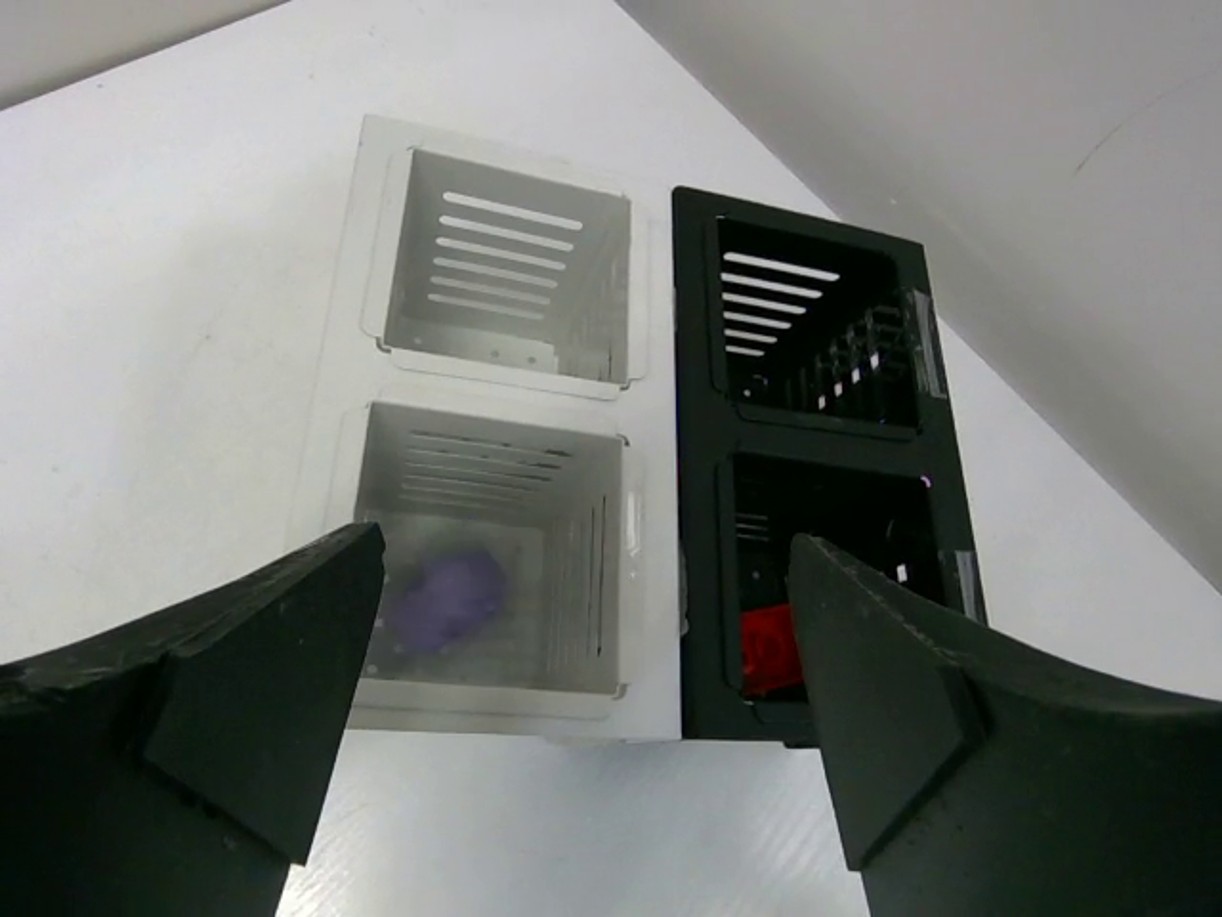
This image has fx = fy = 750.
Query: Which would a vertical shutter slit moving right-to-left across the frame expose last, the purple lego seen at <451, 593> or the red lego seen at <768, 646>?
1) the red lego 2) the purple lego
Result: 2
Query: From the viewpoint of someone facing the lens, which side is the purple lego seen at <451, 593> on when compared to the red lego seen at <768, 646>, left or right?
1) right 2) left
Result: 1
